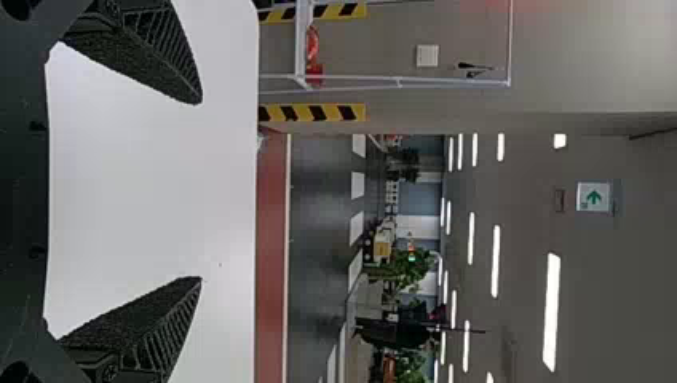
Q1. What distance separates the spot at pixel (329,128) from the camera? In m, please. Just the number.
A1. 2.619

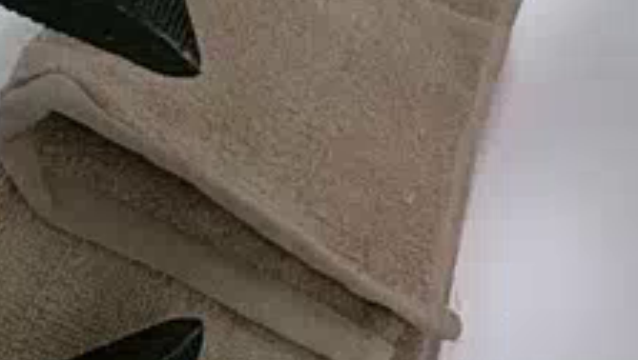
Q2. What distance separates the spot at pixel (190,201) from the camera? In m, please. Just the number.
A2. 0.217

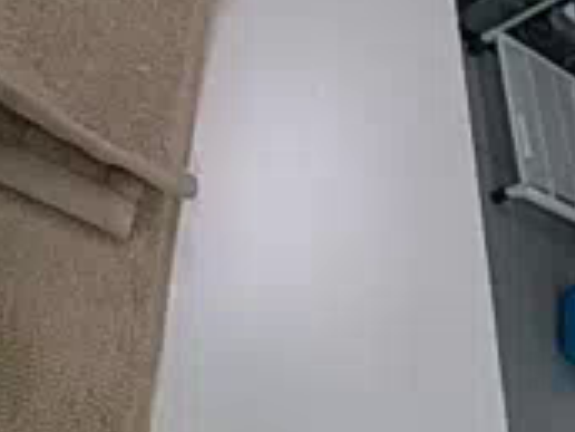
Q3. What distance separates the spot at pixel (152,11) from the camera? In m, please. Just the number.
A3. 0.320

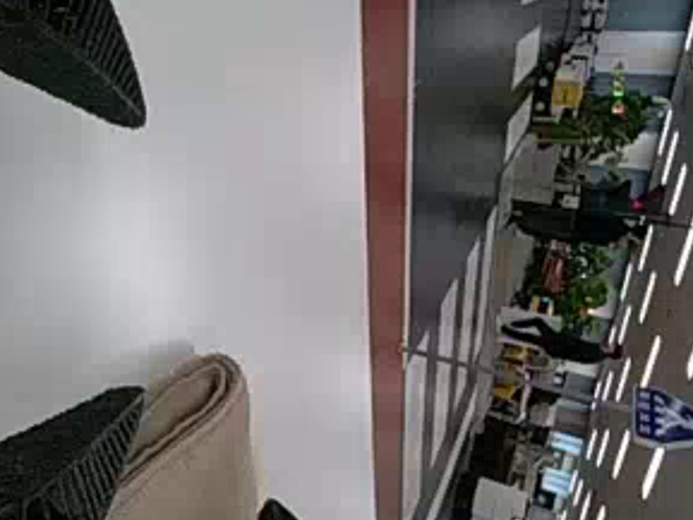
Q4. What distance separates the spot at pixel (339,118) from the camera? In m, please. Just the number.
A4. 0.492

